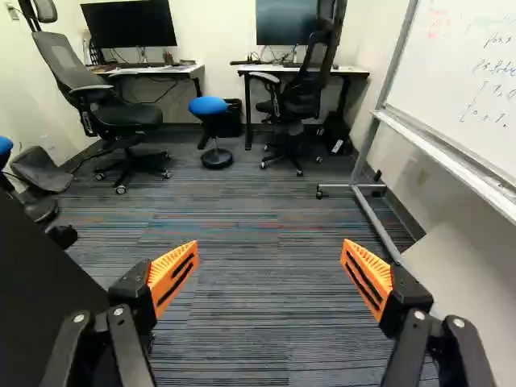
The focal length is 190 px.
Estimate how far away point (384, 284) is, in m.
0.12
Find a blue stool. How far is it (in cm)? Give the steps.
Pixel: (208, 106)
Opposite edges: (206, 96), (214, 169)
Size in pixels = sqrt((214 - 206)**2 + (169 - 96)**2) = 73 px
Real size ~ 62.6 cm
Distance from the camera = focal length * real size / size in pixels = 190 * 62.6 / 73 = 162.9 cm
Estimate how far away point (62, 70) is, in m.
1.22
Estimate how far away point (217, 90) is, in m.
2.34
